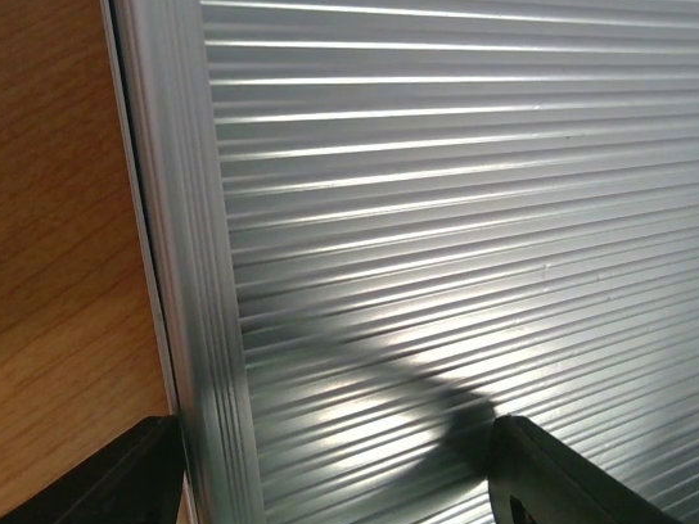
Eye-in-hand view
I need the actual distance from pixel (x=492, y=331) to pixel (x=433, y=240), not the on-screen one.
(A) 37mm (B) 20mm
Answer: (B)
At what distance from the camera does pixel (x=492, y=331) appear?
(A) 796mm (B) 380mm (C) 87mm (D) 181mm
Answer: (C)
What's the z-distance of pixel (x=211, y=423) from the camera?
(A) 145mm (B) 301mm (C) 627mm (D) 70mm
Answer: (D)
